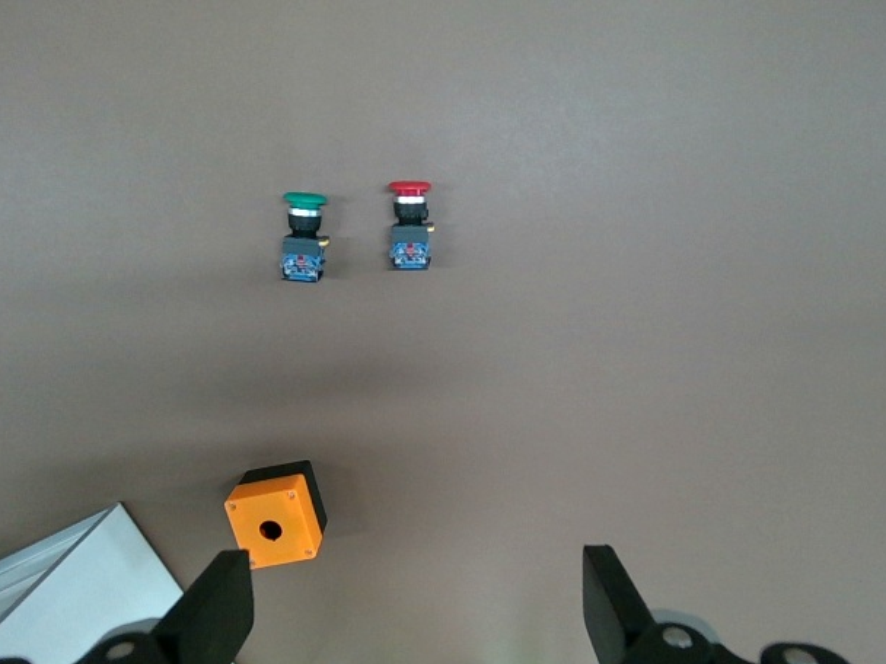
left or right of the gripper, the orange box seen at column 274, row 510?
left
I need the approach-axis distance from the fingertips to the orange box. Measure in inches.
14.3
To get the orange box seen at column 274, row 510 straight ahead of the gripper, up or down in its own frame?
down
